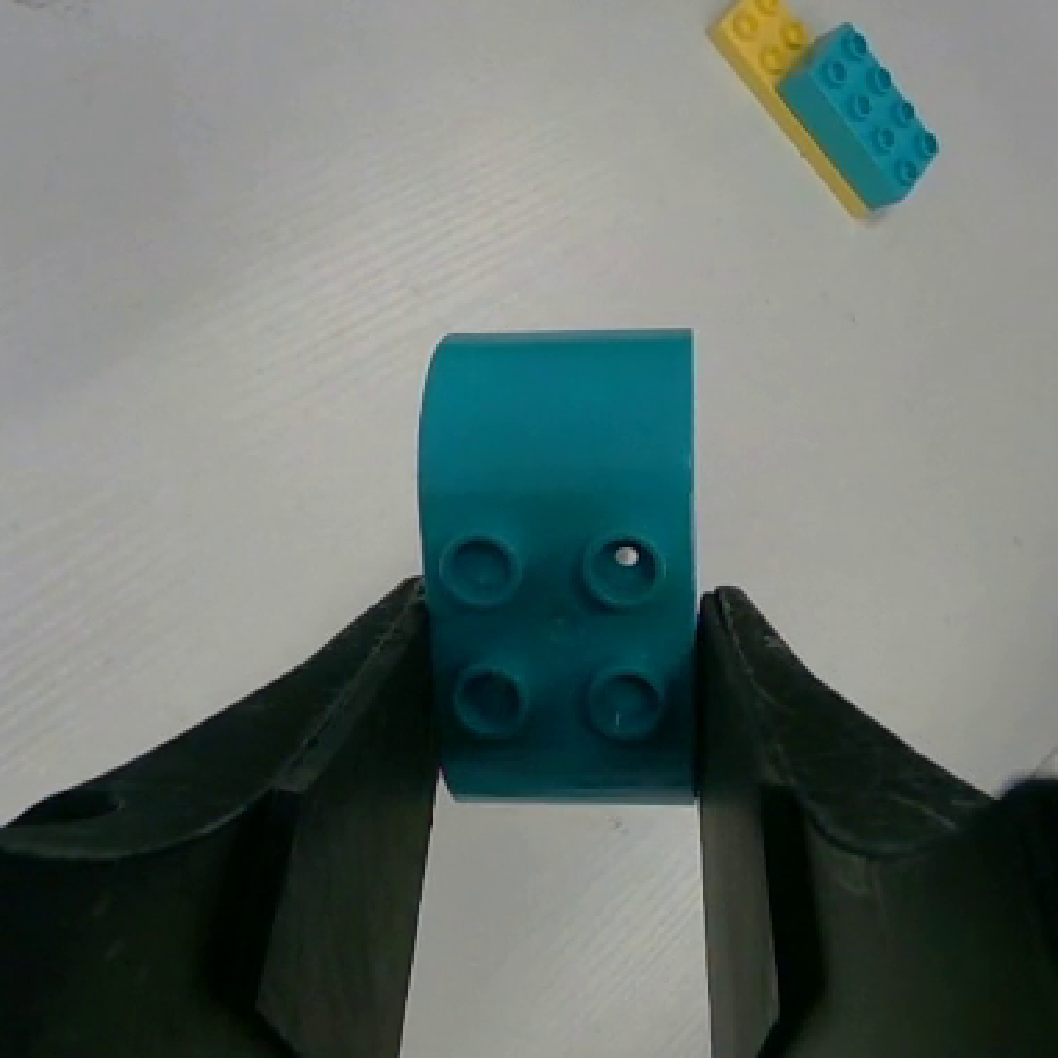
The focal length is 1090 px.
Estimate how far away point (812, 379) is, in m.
0.428
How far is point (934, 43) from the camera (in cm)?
46.9
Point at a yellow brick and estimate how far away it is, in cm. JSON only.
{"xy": [759, 37], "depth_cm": 40.9}
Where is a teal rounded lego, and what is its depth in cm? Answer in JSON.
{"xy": [553, 454], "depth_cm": 12.3}
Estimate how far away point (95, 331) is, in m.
0.302
